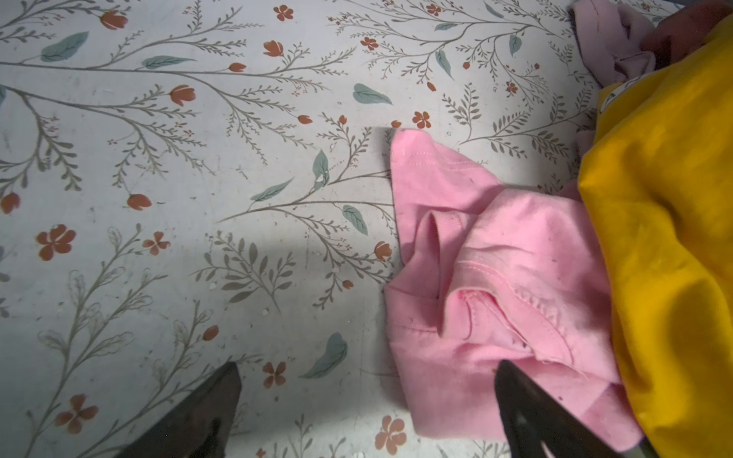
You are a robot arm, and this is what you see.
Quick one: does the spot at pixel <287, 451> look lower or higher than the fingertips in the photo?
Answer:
The spot at pixel <287, 451> is lower in the photo.
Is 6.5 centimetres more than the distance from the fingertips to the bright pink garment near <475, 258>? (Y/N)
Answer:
N
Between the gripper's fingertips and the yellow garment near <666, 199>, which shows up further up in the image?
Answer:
The yellow garment near <666, 199> is further up in the image.
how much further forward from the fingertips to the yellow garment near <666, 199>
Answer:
Looks like 6.4 centimetres.
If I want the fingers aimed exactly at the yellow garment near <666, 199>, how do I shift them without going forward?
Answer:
15.9 centimetres to the right and 4.1 centimetres up, roughly.
